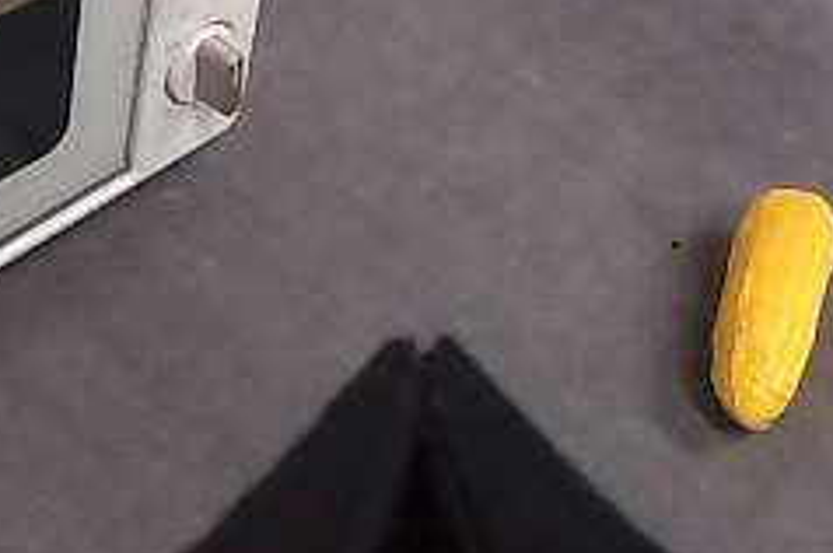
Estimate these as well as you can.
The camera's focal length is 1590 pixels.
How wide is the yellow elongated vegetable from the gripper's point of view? 46 millimeters.
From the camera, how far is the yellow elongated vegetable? 658 millimeters.
